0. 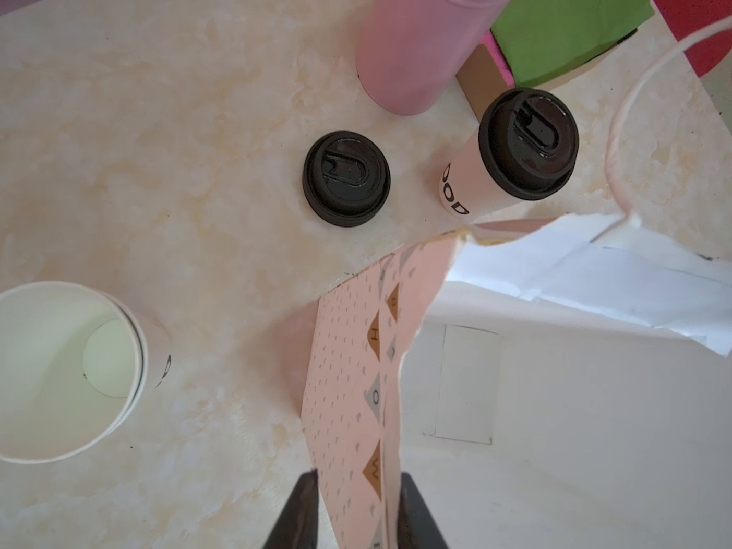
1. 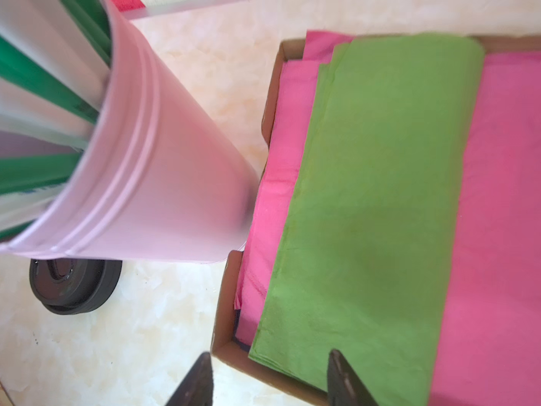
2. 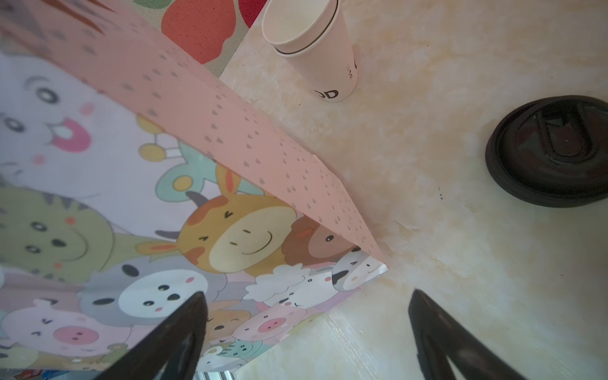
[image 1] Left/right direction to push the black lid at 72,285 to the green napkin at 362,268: right.
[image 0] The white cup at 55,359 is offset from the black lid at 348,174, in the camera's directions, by 20.4 cm left, 15.1 cm down and 9.4 cm back.
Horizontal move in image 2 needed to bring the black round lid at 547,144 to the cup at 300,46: left.
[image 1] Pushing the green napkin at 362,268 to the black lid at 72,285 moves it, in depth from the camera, farther
